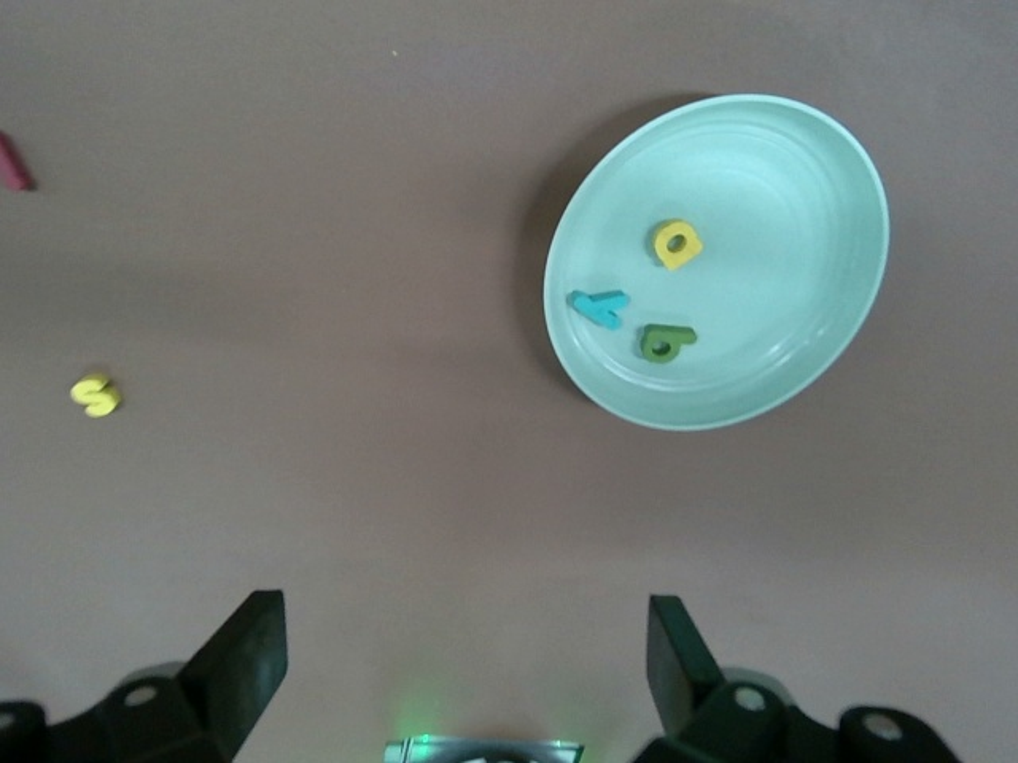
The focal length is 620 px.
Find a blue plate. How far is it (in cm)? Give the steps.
Location: (780, 191)
Edge pixels: (585, 393), (846, 132)
Size in pixels = sqrt((846 - 585)**2 + (393 - 132)**2) = 369 px
Physical size ~ 19.6 cm
Distance = focal length * physical size / size in pixels = 620 * 19.6 / 369 = 32.9 cm
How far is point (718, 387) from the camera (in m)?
0.40
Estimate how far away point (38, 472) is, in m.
0.40
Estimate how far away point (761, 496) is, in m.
0.47
